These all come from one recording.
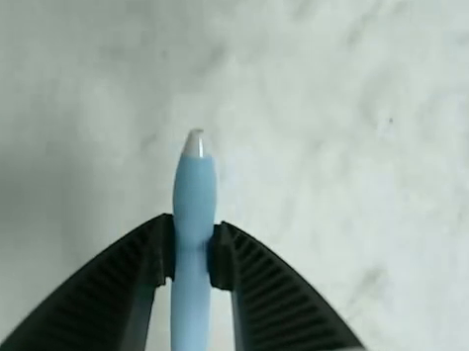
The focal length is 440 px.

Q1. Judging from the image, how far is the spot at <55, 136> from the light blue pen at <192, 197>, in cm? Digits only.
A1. 8.1

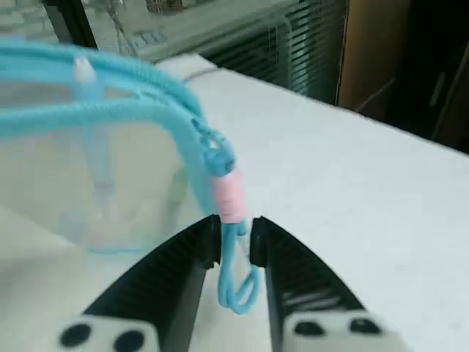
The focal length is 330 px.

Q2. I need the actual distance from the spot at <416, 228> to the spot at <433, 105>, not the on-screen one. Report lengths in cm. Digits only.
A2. 143.5

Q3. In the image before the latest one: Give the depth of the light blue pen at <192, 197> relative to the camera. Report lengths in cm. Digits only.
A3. 12.6

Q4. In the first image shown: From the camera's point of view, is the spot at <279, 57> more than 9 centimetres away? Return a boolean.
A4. true

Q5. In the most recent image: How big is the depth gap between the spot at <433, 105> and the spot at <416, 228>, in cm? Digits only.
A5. 119.3

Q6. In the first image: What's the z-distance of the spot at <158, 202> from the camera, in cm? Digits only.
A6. 18.7

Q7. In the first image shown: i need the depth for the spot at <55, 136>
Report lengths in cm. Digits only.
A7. 17.6

